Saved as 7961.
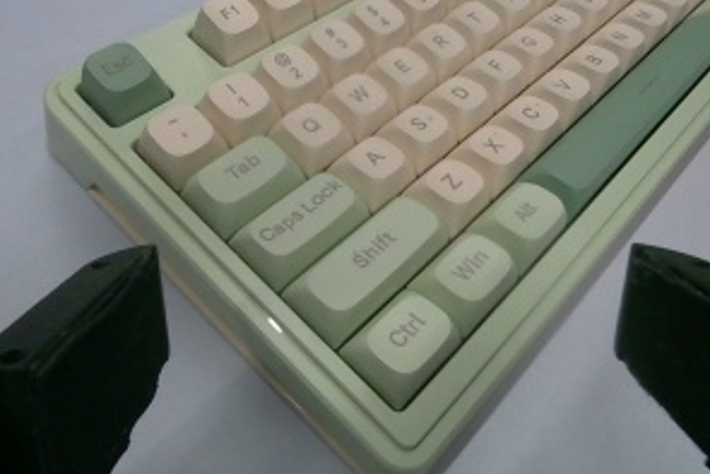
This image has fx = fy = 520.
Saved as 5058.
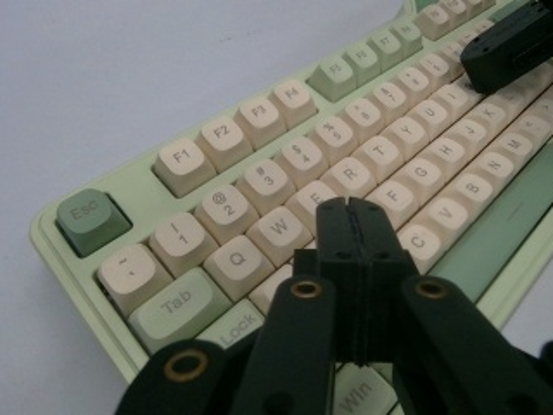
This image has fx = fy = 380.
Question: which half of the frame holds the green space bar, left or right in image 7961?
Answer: Right

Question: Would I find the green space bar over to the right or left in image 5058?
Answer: Right

